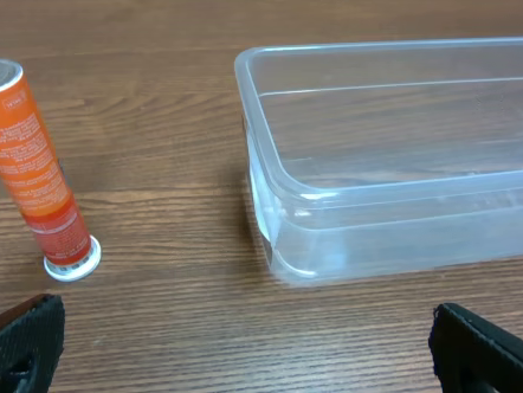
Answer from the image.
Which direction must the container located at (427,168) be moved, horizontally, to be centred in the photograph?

left

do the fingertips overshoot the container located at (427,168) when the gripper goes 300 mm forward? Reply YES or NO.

YES

